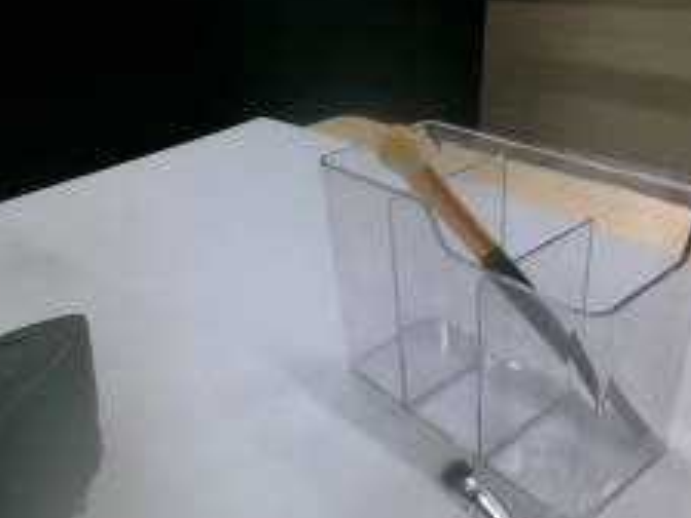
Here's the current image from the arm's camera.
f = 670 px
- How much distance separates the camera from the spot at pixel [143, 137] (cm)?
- 92.9 cm.
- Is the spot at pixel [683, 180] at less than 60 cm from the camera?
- No.
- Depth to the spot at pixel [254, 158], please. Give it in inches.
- 22.2 in.
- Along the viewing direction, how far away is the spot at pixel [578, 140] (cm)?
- 164.4 cm.
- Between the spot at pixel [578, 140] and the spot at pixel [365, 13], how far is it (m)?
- 0.747 m.
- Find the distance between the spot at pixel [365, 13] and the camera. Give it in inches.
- 44.8 in.
